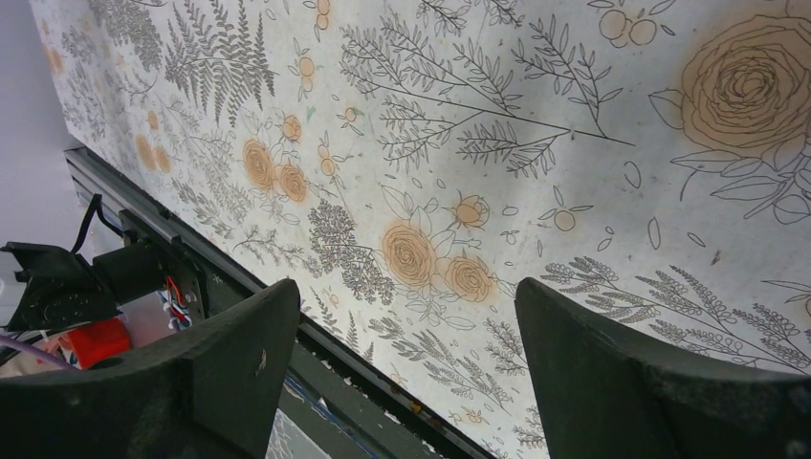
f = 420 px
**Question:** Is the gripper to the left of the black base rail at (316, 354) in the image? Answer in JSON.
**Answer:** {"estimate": false}

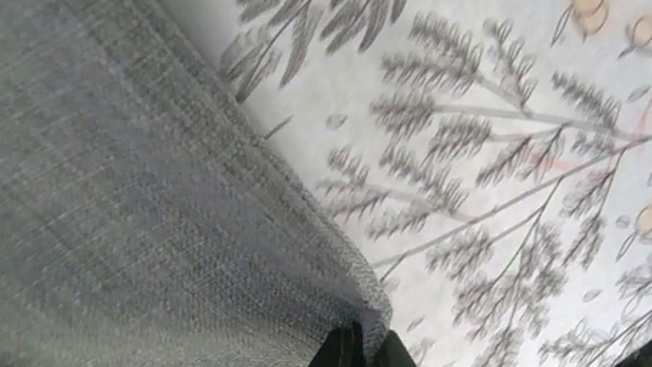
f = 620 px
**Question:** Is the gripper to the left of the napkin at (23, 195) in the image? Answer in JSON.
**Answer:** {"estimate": false}

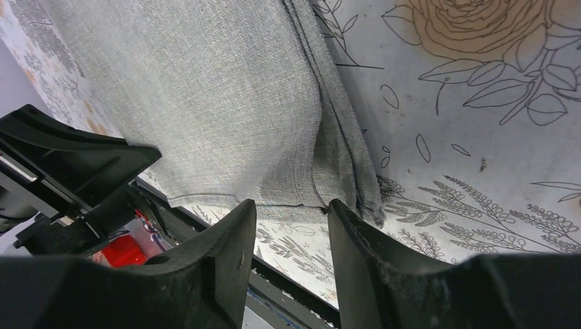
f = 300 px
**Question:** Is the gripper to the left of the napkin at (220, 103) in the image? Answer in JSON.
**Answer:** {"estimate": false}

